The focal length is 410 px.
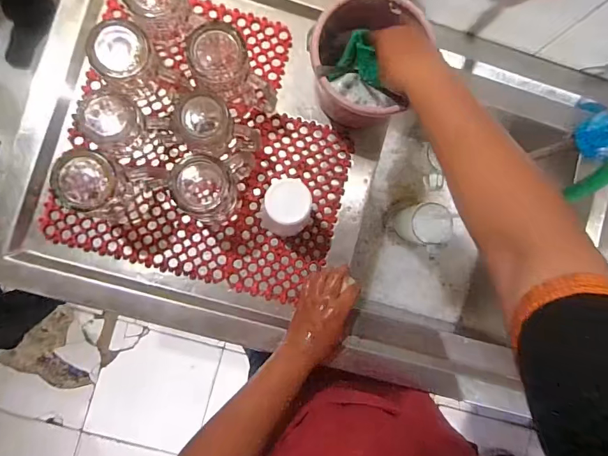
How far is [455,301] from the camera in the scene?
0.968 metres

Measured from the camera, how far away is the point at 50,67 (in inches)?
24.50

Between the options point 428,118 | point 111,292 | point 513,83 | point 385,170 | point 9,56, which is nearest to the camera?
point 428,118

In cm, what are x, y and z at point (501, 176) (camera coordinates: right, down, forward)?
(19.3, -5.1, 39.6)

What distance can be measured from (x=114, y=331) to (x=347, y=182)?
123.4 centimetres

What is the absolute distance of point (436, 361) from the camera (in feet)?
2.232

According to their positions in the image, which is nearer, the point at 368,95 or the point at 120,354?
the point at 368,95

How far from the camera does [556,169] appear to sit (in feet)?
2.624

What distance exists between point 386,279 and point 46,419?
139.7cm

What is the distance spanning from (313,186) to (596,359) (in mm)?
458

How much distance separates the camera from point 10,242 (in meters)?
0.618

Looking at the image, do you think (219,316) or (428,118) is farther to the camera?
(219,316)

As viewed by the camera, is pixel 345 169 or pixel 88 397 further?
pixel 88 397

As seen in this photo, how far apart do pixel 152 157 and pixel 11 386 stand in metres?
1.384

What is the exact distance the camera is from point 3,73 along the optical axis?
162.6 cm

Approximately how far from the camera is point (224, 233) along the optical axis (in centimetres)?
65.9

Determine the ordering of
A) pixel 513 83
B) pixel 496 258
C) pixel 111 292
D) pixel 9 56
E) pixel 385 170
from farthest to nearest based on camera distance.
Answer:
pixel 9 56 → pixel 385 170 → pixel 513 83 → pixel 111 292 → pixel 496 258

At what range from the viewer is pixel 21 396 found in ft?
4.945

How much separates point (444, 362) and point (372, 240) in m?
0.362

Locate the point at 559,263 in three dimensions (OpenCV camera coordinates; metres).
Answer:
(0.220, 0.031, 0.350)

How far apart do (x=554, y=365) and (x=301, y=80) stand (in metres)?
0.548

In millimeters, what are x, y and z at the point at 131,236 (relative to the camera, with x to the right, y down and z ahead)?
(-274, 14, 645)

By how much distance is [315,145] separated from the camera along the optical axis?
2.228ft
